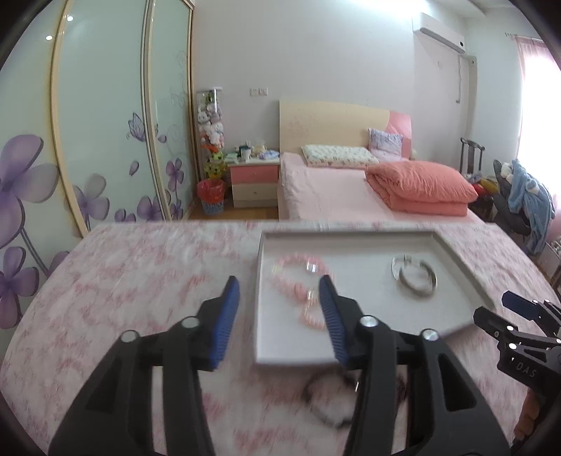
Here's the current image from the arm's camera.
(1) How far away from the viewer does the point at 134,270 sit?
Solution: Maybe 29 centimetres.
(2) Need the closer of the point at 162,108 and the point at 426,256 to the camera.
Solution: Closer: the point at 426,256
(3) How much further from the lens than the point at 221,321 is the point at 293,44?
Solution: The point at 293,44 is farther by 147 centimetres.
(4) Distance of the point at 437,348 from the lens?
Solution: It's 5 centimetres away.
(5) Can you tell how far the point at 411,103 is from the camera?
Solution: It's roughly 184 centimetres from the lens.
